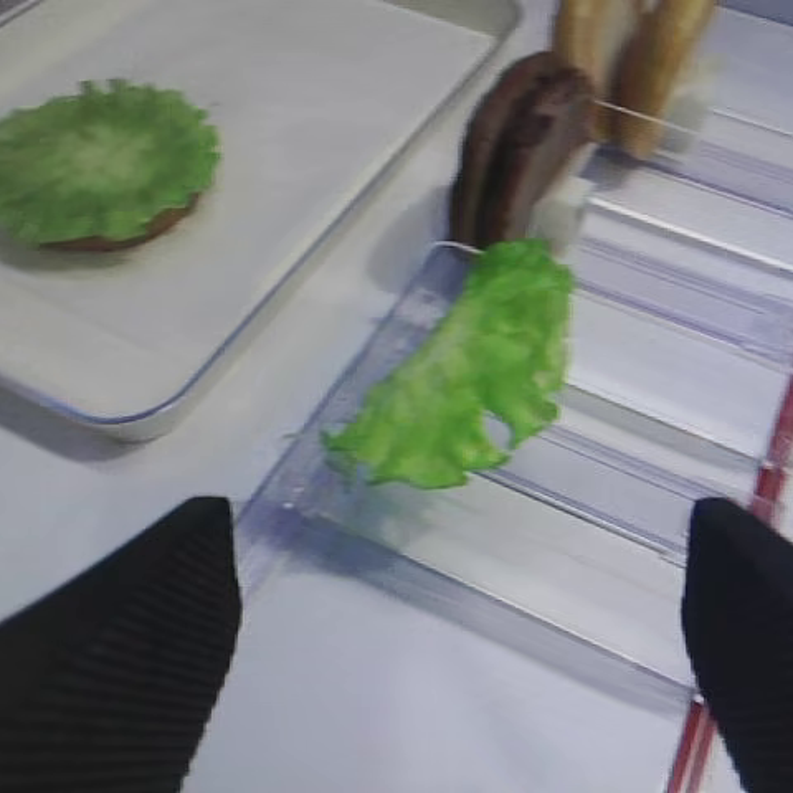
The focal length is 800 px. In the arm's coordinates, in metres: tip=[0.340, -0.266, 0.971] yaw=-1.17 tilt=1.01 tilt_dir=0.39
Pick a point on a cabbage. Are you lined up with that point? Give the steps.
Cabbage: at (463, 370)
Going straight down, the gripper lands at: (449, 767)
Error right in the image ≈ 0.003 m
Error up in the image ≈ 0.110 m
Image right, in the arm's axes = (cos(yaw), sin(yaw)) = (cos(-1.17), sin(-1.17)) = (0.390, -0.921)
Image up, in the arm's axes = (-sin(yaw), cos(yaw)) = (0.921, 0.390)
Move = error right · image right + error up · image up = 0.003 · (0.390, -0.921) + 0.110 · (0.921, 0.390) = (0.102, 0.040) m
Target = tip + move = (0.340, -0.266) + (0.102, 0.040) = (0.442, -0.226) m
Length of the move = √(0.102² + 0.040²) = 0.110 m
Lined up (within 0.02 m)? 0.110 ≥ 0.02, so no
